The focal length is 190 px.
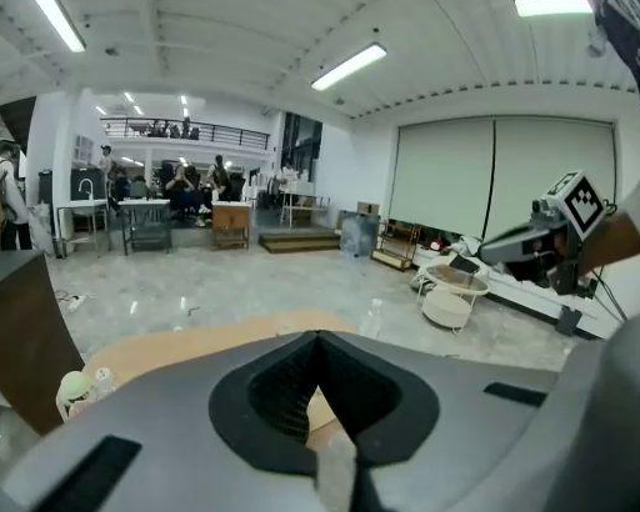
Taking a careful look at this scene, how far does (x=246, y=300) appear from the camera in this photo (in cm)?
169.0

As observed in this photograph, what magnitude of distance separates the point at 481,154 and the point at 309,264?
3.137 metres

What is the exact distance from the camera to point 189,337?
603 millimetres

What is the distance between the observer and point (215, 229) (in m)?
2.790

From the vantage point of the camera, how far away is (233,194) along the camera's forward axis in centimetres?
349.1

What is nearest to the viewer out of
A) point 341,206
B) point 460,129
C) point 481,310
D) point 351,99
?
point 481,310

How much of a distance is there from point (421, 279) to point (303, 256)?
1.829 m

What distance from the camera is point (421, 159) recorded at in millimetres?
2900

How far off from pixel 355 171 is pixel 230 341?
413.1 centimetres

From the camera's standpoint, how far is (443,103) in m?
2.130

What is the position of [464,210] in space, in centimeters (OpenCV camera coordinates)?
(225.8, -67.7, 249.1)

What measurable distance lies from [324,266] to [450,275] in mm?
1691

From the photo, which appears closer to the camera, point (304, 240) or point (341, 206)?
point (304, 240)

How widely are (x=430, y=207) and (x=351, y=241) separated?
153.8 centimetres

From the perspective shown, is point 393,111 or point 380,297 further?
point 393,111

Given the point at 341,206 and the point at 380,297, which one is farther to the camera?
the point at 341,206

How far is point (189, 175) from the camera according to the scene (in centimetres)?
312.9

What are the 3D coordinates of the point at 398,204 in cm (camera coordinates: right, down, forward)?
(153.2, -100.0, 345.9)

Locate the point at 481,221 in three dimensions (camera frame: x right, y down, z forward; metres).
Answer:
(2.411, -0.470, 2.293)

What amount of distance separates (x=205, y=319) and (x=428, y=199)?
140.16 inches

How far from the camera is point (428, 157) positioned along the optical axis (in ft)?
9.190

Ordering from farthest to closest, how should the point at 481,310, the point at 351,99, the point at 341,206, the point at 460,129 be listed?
the point at 341,206, the point at 351,99, the point at 460,129, the point at 481,310

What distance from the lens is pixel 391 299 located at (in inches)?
80.78
